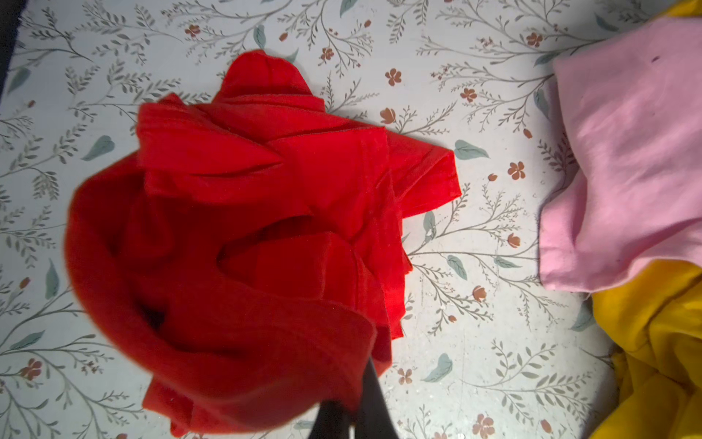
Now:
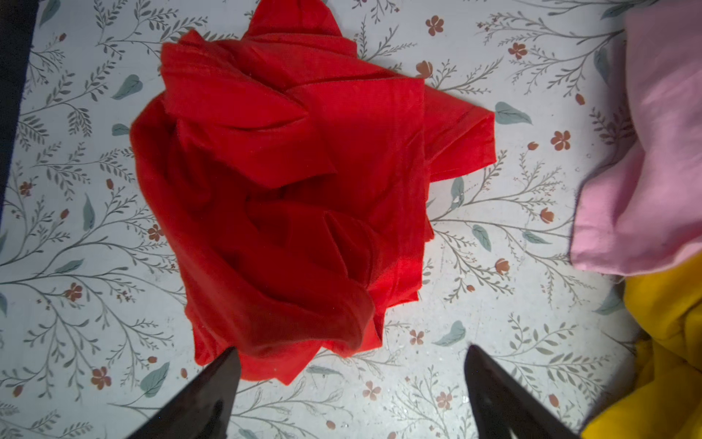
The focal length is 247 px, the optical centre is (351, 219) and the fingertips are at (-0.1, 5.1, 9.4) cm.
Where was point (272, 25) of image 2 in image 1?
[244, 84]
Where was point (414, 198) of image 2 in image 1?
[389, 233]
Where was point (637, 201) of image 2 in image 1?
[588, 222]
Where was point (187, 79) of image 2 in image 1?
[168, 133]
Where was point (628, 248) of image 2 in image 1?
[589, 266]
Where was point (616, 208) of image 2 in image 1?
[573, 229]
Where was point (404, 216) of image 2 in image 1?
[382, 251]
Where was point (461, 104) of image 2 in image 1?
[423, 144]
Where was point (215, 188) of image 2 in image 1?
[179, 239]
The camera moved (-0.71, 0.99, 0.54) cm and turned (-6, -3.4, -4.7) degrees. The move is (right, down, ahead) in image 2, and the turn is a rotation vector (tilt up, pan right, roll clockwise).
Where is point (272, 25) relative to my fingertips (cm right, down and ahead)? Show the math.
In image 1: (244, 84)
Lens distortion: small, but non-square pixels can throw off triangulation
Depth by eye ≈ 21.4 cm
Right of the camera ≈ -6.8 cm
Down from the camera ≈ -15.8 cm
From the fingertips = (right, down, depth) - fingertips = (-6.8, -15.8, 21.4) - (-0.1, 5.1, 9.4) = (-6.7, -20.9, 12.0) cm
Between the fingers? no
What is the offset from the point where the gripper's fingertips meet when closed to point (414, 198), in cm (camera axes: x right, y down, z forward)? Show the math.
In image 1: (389, 233)
Lens distortion: small, but non-square pixels can throw off triangulation
Depth by eye ≈ 17.2 cm
Right of the camera = (x - centre x) × depth / focal length = (414 - 351) × 17.2 / 247 = 4.4 cm
Down from the camera = (y - centre y) × depth / focal length = (198 - 219) × 17.2 / 247 = -1.5 cm
From the fingertips = (right, down, depth) - fingertips = (4.4, -1.5, 17.2) - (-0.1, 5.1, 9.4) = (4.5, -6.6, 7.8) cm
Between the fingers? no
